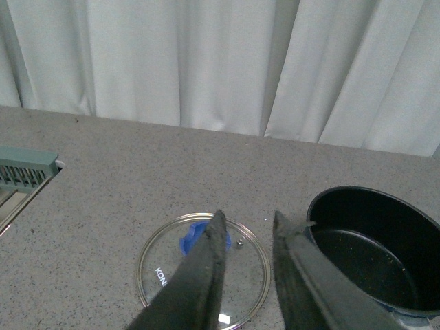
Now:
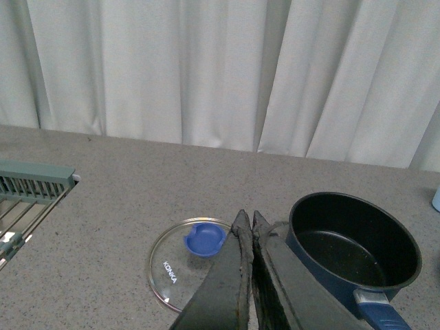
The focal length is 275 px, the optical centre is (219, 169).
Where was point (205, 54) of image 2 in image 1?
[207, 22]
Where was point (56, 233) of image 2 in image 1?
[32, 230]
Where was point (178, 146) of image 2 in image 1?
[176, 128]
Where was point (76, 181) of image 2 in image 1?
[60, 168]
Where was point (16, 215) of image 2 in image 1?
out of view
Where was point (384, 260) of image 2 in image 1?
[416, 267]
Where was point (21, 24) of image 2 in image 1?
out of view
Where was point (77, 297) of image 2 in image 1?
[51, 311]
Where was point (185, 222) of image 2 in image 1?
[183, 218]
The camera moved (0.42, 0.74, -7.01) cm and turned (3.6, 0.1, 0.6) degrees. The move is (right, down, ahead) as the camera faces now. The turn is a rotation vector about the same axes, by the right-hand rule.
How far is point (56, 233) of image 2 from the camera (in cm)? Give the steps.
Match in image 1: (32, 230)
Lens distortion: small
Corrected for the turn = (32, 230) rotated by (-3.6, -0.1, -0.6) degrees = (29, 251)
Parallax in x = 29 − 56 = -27 px
Pixels from centre = 29 − 219 = -190 px
Depth = (focal length × move right − pixels from centre × move ahead) / parallax = (275 × 0.42 − (-190) × (-7.01)) / (-27) = (115.5 − 1331.9) / (-27) = -1216.4 / (-27) = 45.1 cm
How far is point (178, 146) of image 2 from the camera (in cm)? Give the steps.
Match in image 1: (176, 128)
Lens distortion: small
Corrected for the turn = (176, 128) rotated by (-3.6, -0.1, -0.6) degrees = (175, 146)
Parallax in x = 175 − 178 = -3 px, too small to triangulate
Depth by eye ≈ 70.8 cm
